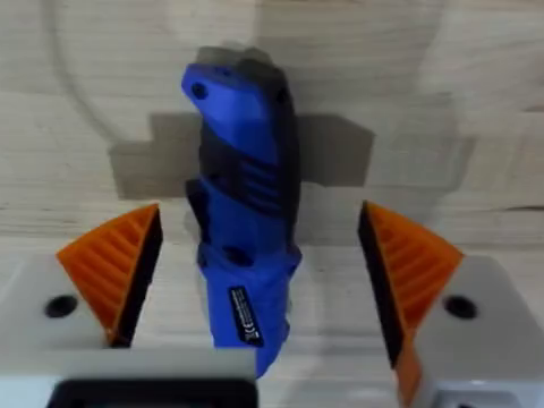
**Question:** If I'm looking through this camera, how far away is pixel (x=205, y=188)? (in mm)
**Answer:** 192 millimetres from the camera.

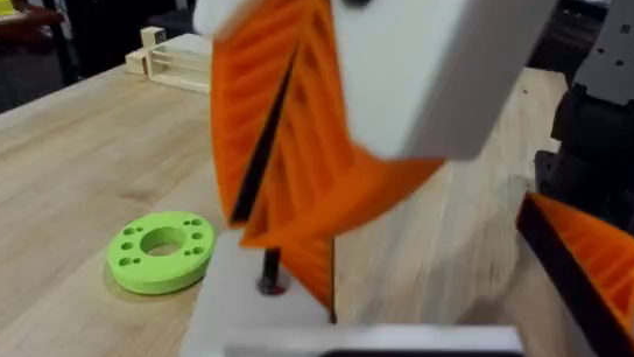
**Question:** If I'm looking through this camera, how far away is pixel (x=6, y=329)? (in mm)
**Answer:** 317 millimetres from the camera.

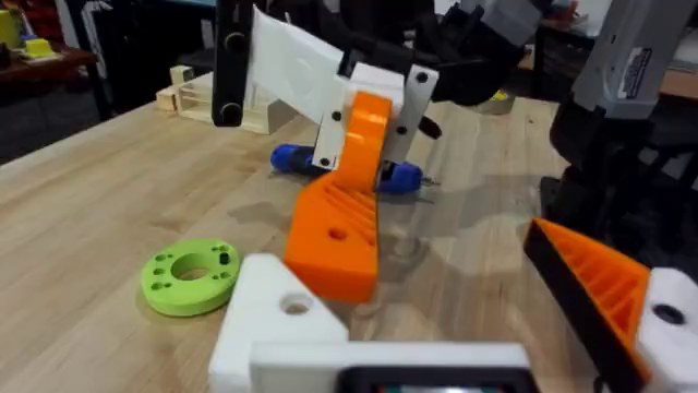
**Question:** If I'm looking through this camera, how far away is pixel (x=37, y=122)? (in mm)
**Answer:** 2520 millimetres from the camera.

